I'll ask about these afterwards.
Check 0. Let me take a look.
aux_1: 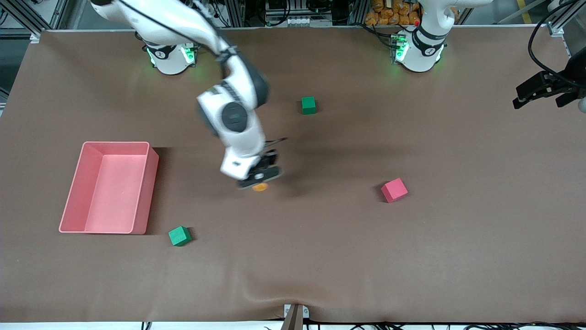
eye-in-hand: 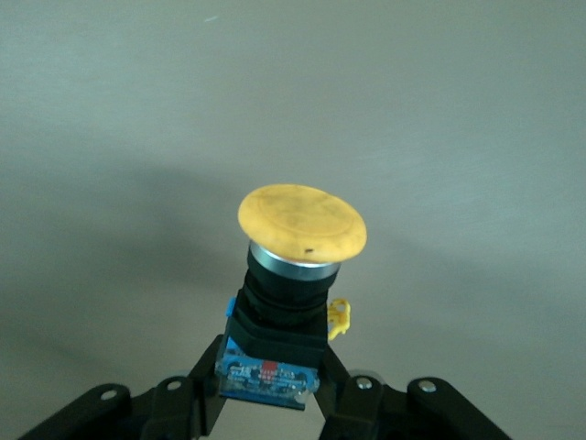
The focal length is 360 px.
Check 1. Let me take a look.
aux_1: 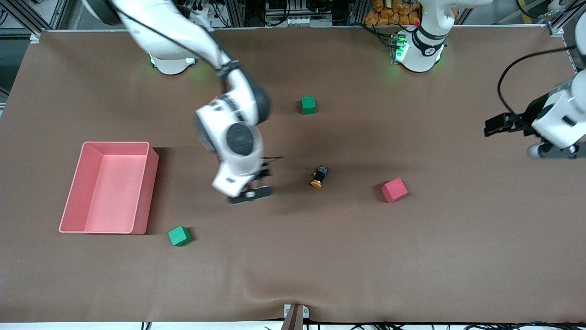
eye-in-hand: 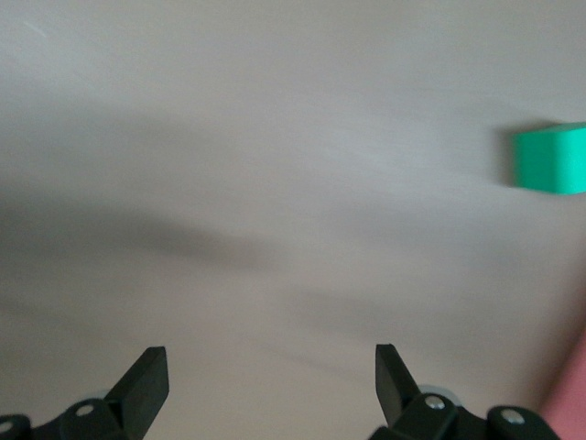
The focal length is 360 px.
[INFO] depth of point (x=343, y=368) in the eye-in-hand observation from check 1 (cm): 32.9
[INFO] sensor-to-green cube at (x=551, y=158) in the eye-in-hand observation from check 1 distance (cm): 26.5
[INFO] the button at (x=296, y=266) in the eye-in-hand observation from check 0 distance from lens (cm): 10.6
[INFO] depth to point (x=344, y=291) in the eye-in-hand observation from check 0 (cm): 27.7
